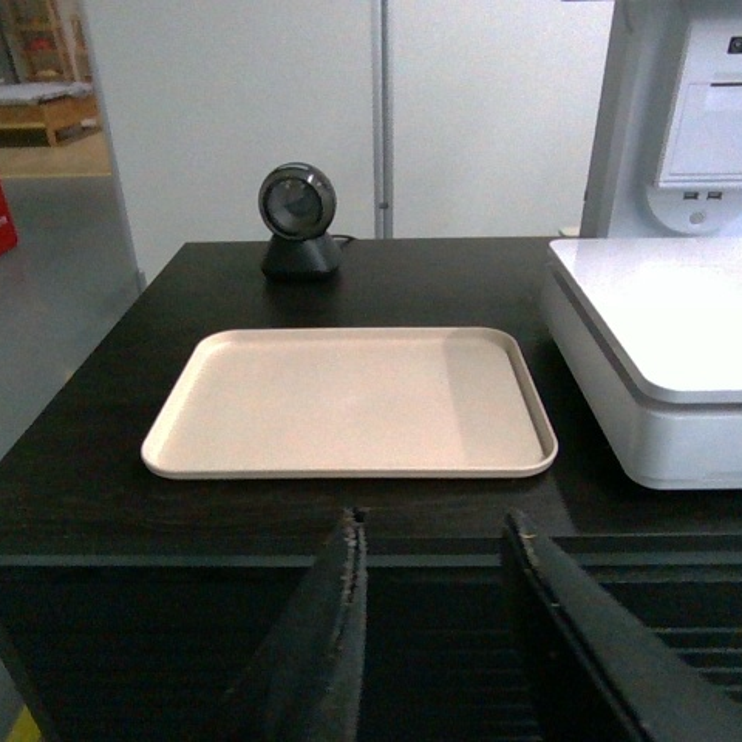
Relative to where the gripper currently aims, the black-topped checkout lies 0.171 m left and 0.253 m down.
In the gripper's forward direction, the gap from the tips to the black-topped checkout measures 0.210 m.
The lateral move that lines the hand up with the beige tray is 0.008 m left.
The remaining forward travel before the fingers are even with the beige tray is 0.368 m.
